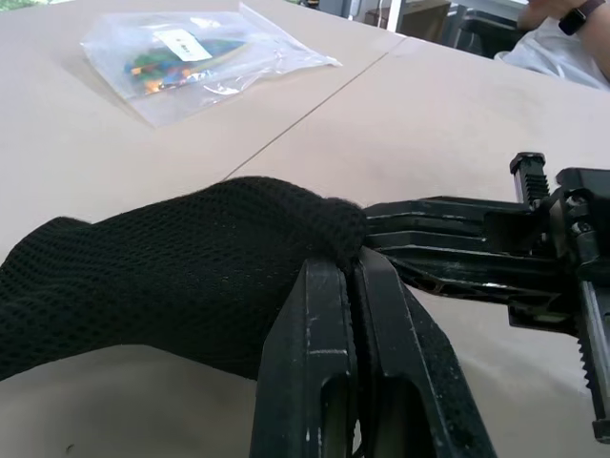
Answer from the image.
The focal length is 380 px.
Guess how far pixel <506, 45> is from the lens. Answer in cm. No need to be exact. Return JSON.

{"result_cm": 93}

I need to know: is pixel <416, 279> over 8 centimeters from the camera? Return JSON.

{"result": true}

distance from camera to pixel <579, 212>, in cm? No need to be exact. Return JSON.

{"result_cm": 11}

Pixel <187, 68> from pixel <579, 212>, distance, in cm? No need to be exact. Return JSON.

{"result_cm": 33}

